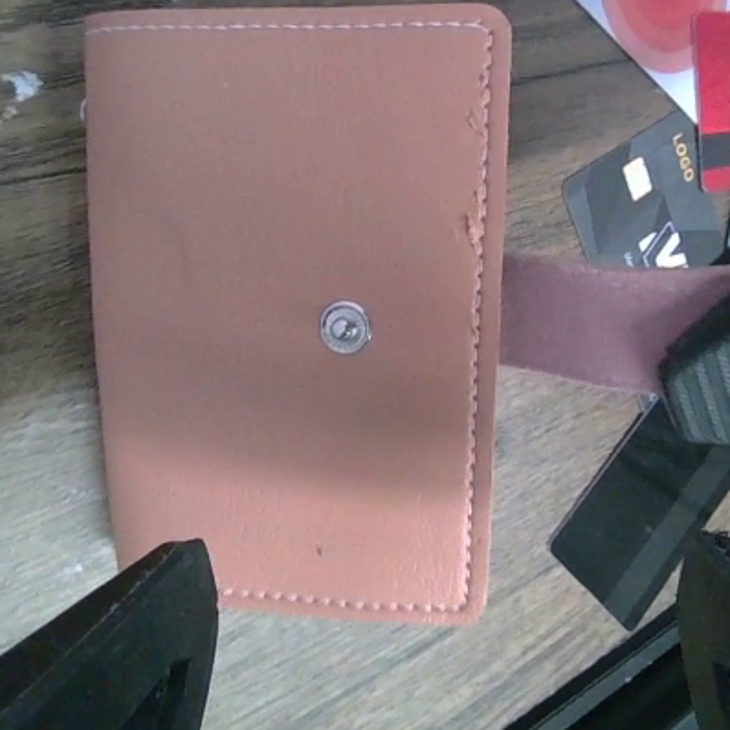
Q1. Gripper's leading side when heading for the card near (639, 204), camera view: right or left?
A1. right

Q2. Turning the photo upside down by spinning it 180 degrees, on which side would the card near (639, 204) appear, left or right?
A2. left

